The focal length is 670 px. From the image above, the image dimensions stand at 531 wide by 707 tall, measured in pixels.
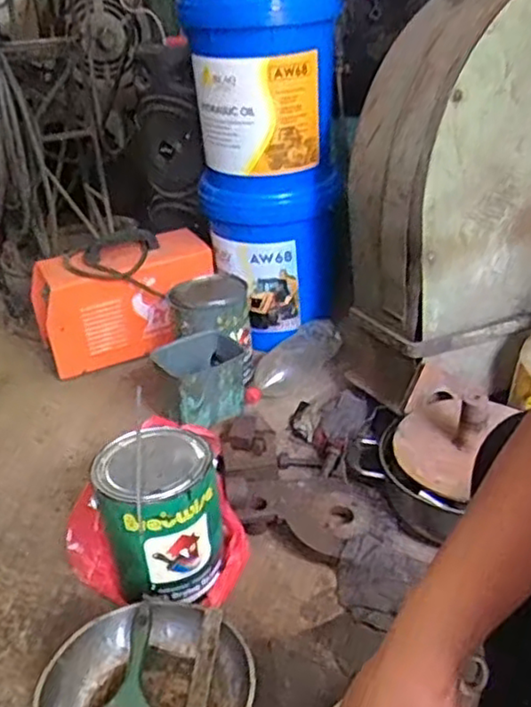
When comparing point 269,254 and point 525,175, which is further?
point 269,254

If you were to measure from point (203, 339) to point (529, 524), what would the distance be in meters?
1.045

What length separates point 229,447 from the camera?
47.53 inches

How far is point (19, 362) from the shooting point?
5.589 ft

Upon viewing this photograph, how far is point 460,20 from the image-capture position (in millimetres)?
1104

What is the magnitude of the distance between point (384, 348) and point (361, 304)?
0.428 ft

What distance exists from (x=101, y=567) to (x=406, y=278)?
67.6cm

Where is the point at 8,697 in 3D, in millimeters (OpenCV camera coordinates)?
(-329, 442, 863)

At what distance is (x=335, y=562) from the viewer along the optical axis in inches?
39.78

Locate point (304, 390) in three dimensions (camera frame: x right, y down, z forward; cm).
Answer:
(8.5, 8.1, 143.6)

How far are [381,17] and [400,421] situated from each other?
3.505 ft

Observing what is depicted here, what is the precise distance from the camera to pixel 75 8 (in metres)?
1.681

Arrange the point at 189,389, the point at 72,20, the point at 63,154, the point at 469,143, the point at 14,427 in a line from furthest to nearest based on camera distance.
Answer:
1. the point at 63,154
2. the point at 72,20
3. the point at 14,427
4. the point at 189,389
5. the point at 469,143

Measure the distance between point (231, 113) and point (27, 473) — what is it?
32.40 inches

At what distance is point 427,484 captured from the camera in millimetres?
992

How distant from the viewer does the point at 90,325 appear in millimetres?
1551

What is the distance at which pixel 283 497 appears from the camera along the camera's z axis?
3.614 ft

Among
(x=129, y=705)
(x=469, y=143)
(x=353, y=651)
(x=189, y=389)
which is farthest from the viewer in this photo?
(x=189, y=389)

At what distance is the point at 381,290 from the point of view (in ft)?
4.101

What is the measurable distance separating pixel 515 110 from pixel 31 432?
3.640ft

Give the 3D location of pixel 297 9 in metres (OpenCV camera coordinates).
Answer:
(0.063, -0.661, 1.301)

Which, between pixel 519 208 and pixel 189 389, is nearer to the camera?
pixel 519 208
